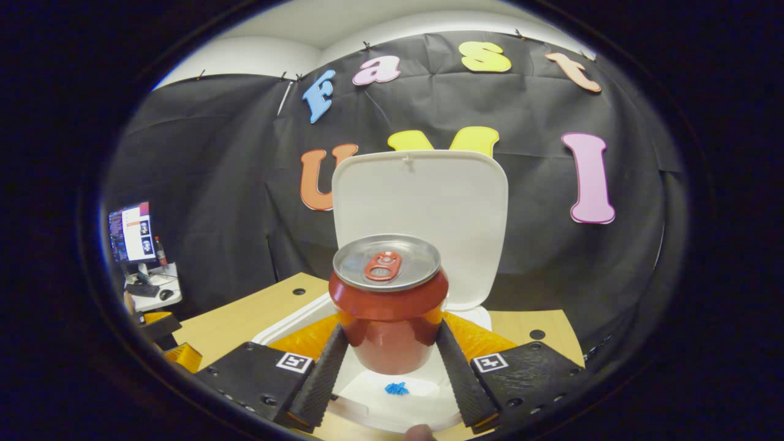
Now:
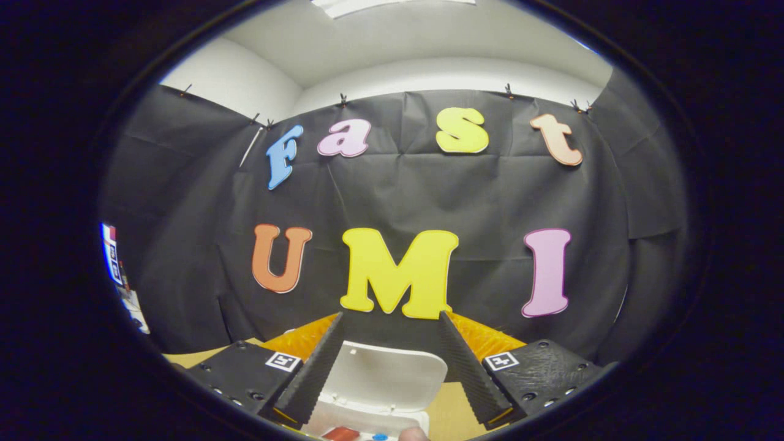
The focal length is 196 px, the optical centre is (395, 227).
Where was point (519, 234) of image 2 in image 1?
[556, 135]
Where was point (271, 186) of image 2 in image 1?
[312, 120]
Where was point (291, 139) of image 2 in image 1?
[325, 81]
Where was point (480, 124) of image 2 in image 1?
[500, 52]
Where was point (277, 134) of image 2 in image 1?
[310, 81]
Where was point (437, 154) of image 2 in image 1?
[465, 73]
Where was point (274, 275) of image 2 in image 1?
[322, 194]
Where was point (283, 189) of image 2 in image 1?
[325, 119]
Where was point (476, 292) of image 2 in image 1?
[523, 187]
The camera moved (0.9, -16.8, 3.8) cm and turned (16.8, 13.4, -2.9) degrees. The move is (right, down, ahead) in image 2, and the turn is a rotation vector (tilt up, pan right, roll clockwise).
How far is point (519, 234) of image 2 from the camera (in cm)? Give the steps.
Match in image 1: (556, 135)
Lens distortion: too large to triangulate
Estimated depth: about 47.5 cm
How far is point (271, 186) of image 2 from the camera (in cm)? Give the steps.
Match in image 1: (312, 120)
Lens distortion: too large to triangulate
Estimated depth: about 72.6 cm
